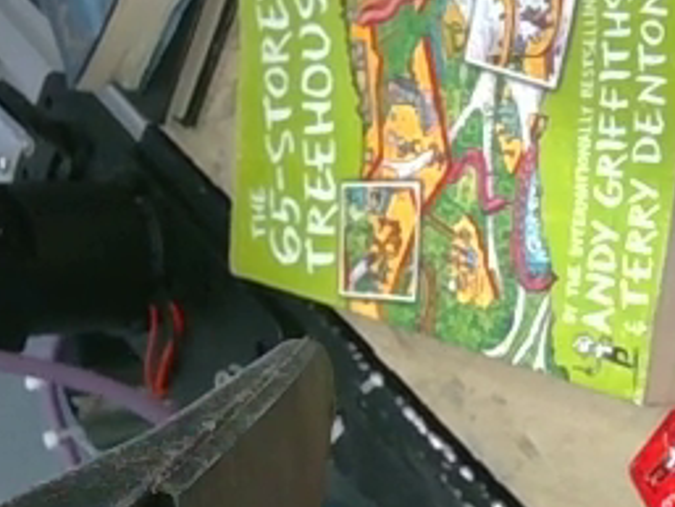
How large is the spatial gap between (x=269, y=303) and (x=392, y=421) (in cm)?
7.3

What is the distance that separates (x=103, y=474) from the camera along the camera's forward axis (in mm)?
106

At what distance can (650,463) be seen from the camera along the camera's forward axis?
321 millimetres

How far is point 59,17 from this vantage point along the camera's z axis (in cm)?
50.0

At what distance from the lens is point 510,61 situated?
1.104 feet

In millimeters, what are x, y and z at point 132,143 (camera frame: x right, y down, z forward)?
(-85, -48, 527)

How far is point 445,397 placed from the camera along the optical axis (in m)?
0.406

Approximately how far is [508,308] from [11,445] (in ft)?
1.191

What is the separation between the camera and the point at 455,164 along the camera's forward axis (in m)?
0.356

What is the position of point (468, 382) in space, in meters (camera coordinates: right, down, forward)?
(0.047, 0.045, 0.396)

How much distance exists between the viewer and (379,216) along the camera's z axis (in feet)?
1.259

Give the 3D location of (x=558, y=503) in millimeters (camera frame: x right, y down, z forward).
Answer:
(73, 82, 370)

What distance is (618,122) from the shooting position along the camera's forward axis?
306mm

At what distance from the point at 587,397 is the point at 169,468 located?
0.271 metres

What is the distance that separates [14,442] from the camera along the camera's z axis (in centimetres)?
62.0
